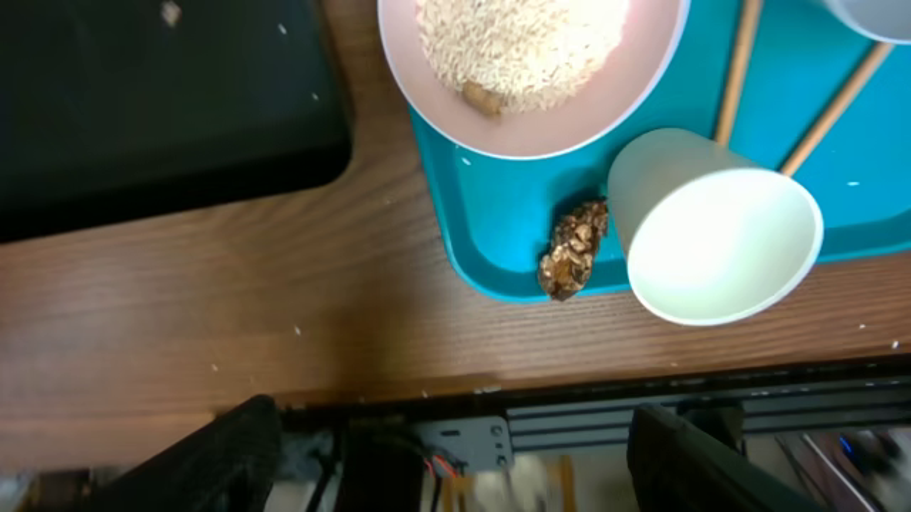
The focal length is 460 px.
Query: Sighting down the gripper, is the bowl seen at (543, 134) within 1.3 inches of that line? Return a boolean.
Result: False
Query: From the tips of the fingers, how far forward along the approach axis is the bowl seen at (543, 134) (inches)?
Result: 5.9
